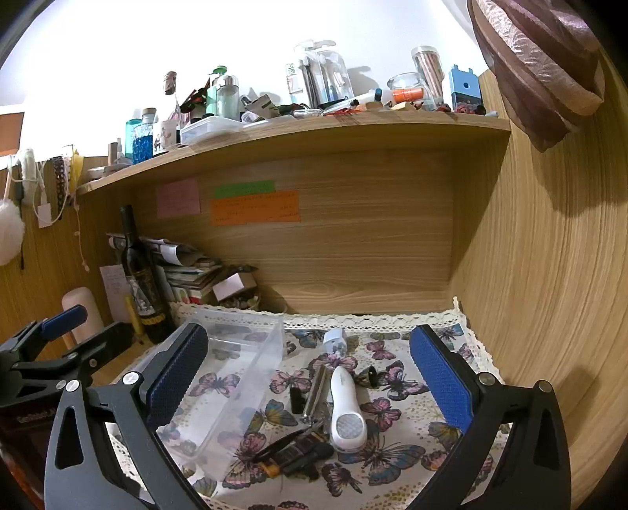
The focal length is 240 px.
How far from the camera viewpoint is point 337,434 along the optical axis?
0.672 ft

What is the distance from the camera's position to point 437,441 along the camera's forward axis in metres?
0.19

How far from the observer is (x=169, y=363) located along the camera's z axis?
0.245 feet

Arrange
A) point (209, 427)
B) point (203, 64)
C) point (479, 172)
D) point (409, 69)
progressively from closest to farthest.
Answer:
point (209, 427)
point (479, 172)
point (409, 69)
point (203, 64)

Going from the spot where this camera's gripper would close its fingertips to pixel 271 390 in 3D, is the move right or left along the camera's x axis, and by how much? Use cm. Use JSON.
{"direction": "left", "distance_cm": 5.4}

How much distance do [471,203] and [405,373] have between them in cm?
29.6

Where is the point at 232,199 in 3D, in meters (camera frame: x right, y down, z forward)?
(-0.166, -0.133, 0.504)

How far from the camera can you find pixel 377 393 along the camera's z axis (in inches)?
11.36

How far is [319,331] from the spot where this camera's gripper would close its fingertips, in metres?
0.32

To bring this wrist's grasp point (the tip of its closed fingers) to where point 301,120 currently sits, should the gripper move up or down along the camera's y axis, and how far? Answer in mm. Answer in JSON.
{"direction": "up", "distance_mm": 189}

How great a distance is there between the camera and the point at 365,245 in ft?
1.58

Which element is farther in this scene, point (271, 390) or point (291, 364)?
point (291, 364)

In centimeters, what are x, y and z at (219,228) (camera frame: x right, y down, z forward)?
(-20.5, -7.4, 53.1)

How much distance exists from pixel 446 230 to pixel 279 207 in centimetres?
34.9

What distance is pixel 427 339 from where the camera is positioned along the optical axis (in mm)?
92

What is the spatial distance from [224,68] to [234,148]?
27.0 cm

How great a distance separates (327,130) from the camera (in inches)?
9.66

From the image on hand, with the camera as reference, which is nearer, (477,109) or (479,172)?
(477,109)

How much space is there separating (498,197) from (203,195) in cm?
57.3

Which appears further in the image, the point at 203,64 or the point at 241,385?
the point at 203,64

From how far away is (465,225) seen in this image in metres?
0.36

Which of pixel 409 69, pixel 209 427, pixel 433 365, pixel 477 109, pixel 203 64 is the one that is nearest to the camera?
pixel 433 365

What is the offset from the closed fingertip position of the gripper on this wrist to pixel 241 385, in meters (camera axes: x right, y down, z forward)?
(-0.075, 0.101, 0.106)

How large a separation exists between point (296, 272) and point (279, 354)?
0.673 feet

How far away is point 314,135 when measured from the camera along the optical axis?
264 mm

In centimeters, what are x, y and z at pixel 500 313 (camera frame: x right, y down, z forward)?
(25.9, 7.1, 24.5)

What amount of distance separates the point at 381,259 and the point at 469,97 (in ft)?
1.15
